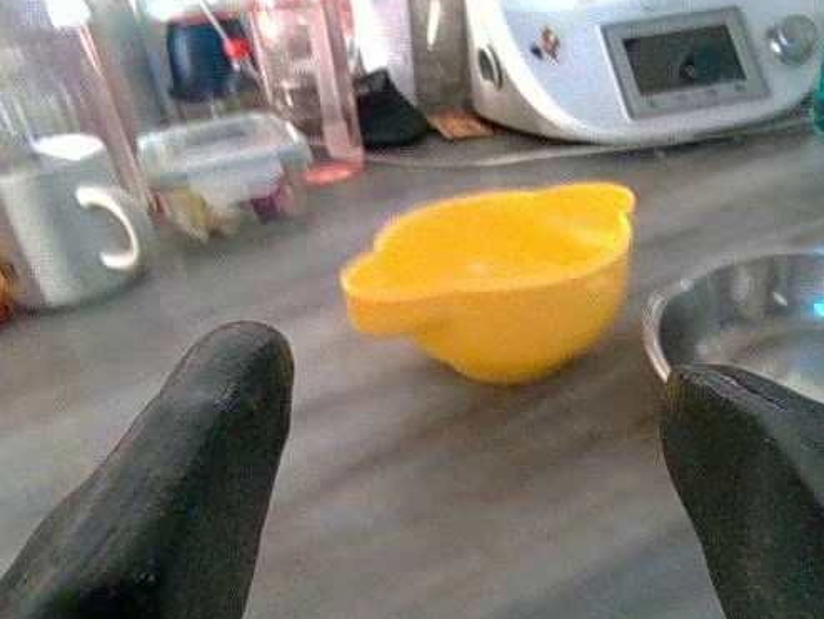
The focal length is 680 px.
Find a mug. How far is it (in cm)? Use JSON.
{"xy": [65, 236], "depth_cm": 39.1}
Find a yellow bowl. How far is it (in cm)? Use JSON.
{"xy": [447, 257], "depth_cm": 31.4}
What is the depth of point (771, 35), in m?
0.542
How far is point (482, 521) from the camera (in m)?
0.217
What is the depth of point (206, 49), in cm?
61.6
